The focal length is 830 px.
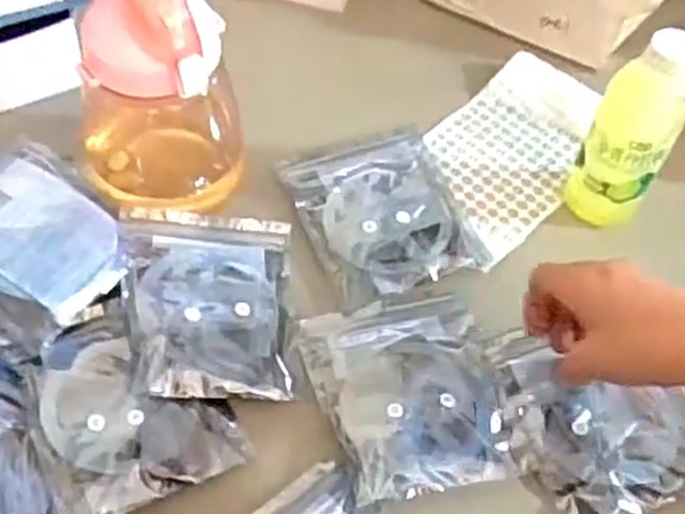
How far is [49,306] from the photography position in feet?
1.819

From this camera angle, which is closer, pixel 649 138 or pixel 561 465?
pixel 561 465

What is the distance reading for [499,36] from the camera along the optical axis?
0.819 metres

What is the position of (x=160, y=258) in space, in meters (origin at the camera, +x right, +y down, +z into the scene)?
(-0.132, 0.001, 0.597)

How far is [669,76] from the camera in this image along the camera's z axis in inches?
22.28

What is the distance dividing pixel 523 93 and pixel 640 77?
0.621 feet

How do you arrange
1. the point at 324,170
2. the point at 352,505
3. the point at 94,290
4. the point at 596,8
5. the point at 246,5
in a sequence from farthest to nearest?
the point at 246,5 > the point at 596,8 > the point at 324,170 > the point at 94,290 > the point at 352,505

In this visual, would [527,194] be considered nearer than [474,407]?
No

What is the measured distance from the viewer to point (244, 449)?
0.541 m

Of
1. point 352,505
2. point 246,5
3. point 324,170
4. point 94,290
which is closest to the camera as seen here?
point 352,505

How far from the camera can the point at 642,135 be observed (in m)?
0.601

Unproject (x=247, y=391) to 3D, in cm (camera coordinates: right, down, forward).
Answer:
(-6.4, 9.0, 55.3)

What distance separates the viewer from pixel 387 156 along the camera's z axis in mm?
697

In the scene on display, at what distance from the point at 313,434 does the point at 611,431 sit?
199mm

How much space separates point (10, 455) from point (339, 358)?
22.4cm

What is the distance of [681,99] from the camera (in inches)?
22.90

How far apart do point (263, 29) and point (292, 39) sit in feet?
0.103

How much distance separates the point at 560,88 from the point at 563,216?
147mm

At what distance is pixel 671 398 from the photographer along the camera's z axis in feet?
1.860

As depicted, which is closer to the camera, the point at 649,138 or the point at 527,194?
the point at 649,138

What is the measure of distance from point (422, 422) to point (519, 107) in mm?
334

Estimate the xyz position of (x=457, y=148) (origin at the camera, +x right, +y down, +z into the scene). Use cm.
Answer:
(10.0, -9.4, 72.1)

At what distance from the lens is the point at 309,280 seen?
0.620m
